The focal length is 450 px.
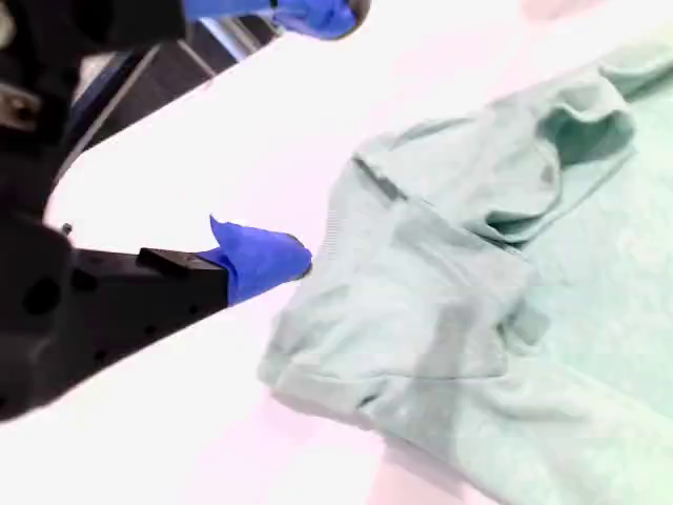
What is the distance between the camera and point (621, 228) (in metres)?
0.159

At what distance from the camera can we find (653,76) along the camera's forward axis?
183mm

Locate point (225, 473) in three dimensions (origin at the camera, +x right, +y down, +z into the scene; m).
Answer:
(-0.065, 0.123, 0.224)

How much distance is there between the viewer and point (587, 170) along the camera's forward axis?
17.9cm

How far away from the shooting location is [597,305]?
150 mm

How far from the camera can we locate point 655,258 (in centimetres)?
14.6

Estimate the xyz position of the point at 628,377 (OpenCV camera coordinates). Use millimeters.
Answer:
(78, 43, 134)

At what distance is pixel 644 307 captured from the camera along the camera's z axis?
0.463ft

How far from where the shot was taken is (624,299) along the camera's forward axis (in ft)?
0.479

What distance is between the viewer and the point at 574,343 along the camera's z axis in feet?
0.488

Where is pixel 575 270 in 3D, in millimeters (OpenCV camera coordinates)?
(76, 11, 161)

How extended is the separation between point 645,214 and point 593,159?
35 mm

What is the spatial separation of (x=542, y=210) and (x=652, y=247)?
0.040 metres

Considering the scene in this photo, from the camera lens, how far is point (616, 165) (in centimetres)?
17.3

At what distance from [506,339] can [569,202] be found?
6.4cm
